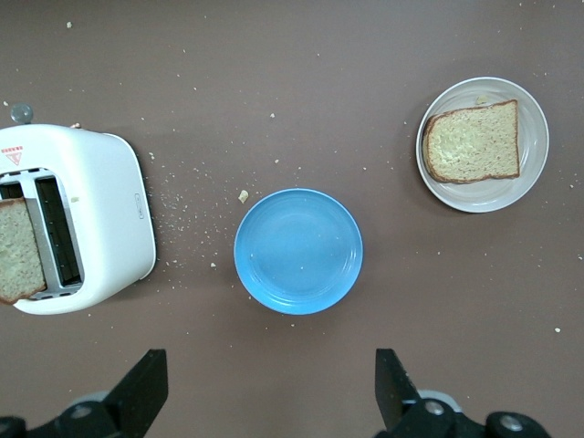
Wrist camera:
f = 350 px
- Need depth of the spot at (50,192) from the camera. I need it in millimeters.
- 413 mm
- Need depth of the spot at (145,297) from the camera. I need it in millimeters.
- 578 mm
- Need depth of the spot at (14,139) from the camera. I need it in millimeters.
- 385 mm
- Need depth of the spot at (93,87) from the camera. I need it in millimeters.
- 535 mm
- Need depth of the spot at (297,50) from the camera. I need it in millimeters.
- 527 mm
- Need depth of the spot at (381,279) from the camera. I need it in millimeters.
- 572 mm
